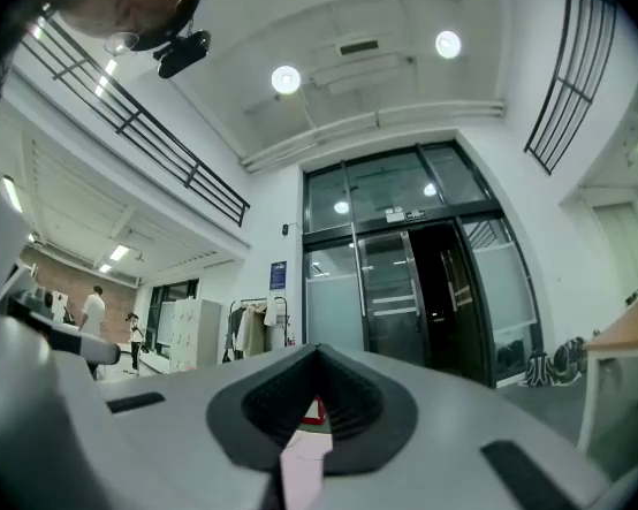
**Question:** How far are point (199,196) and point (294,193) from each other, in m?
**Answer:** about 1.717 metres

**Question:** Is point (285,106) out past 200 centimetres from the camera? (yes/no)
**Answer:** yes

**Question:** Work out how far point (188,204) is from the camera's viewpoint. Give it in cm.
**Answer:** about 200.1 centimetres

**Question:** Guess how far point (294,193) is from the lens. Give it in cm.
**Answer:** about 329.5 centimetres

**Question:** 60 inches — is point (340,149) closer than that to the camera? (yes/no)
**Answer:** no

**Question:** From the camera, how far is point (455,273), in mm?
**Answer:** about 2324 millimetres

